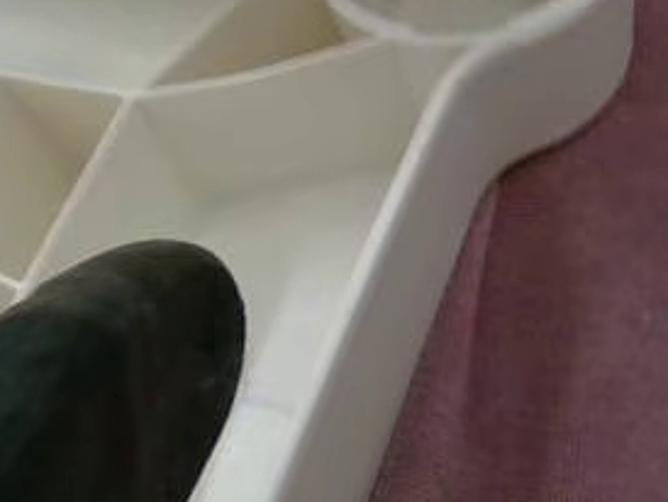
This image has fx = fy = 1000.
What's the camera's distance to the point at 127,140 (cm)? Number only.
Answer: 21.3
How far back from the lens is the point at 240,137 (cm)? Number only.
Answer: 21.1
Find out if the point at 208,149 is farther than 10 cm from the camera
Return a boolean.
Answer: true
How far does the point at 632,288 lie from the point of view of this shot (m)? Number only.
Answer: 0.195
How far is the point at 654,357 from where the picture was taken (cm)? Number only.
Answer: 18.6
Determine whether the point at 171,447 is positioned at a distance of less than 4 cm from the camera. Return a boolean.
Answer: false
